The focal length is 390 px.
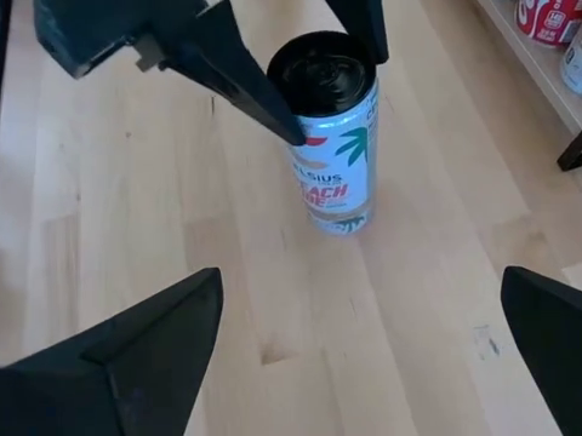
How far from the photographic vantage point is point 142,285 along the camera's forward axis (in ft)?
1.111

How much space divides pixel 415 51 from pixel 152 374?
39.8 centimetres

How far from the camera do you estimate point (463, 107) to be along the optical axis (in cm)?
35.0

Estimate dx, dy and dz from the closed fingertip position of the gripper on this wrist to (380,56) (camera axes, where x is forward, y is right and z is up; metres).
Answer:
(0.098, 0.027, 0.104)

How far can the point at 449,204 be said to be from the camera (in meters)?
0.317

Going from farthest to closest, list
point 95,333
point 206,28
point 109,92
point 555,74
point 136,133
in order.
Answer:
point 109,92 > point 136,133 > point 555,74 > point 206,28 > point 95,333

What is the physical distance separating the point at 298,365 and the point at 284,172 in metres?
0.164

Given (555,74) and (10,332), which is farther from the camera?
(10,332)

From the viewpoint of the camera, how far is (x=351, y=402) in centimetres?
27.3

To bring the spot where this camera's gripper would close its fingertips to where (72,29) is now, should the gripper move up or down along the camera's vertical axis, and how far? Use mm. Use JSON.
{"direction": "up", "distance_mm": 75}

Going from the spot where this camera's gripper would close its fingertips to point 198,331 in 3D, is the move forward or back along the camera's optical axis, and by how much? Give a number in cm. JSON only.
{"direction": "back", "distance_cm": 1.8}

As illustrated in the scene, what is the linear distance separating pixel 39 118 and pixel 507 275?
1.579ft

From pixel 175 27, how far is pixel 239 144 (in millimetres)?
239

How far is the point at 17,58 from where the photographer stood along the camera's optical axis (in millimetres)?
484

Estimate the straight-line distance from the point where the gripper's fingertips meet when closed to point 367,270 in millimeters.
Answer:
205

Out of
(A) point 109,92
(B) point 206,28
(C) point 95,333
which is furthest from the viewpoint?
(A) point 109,92

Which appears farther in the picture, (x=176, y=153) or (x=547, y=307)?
(x=176, y=153)

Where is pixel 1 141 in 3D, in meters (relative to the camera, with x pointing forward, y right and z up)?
(0.435, -0.298, 0.080)

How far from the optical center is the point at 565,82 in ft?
0.928

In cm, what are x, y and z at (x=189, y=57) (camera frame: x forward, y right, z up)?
(17.0, -4.2, 6.7)

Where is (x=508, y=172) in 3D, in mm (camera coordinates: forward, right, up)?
(318, 184, 38)

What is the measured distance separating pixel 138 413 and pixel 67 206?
1.205 ft

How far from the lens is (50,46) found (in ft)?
0.456

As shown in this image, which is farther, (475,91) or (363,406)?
(475,91)

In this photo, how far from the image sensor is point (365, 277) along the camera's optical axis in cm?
30.6

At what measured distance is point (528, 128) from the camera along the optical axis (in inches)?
12.97

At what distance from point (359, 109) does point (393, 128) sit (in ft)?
0.587
